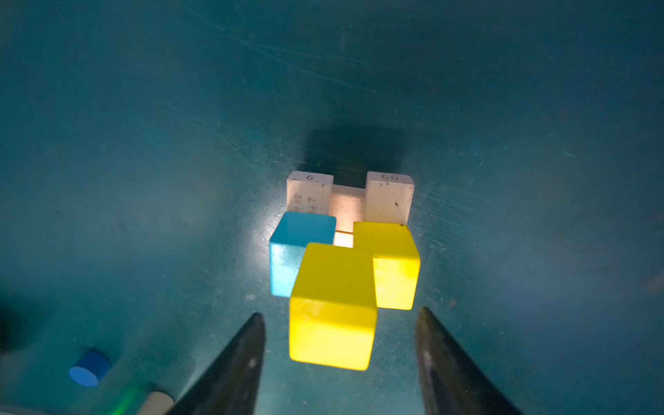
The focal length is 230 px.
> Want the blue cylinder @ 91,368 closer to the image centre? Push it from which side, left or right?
left
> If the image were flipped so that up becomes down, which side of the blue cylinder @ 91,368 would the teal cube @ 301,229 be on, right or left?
right
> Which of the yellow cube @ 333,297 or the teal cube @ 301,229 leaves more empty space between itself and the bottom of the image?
the teal cube
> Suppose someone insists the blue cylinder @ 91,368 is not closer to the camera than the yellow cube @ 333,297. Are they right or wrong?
right
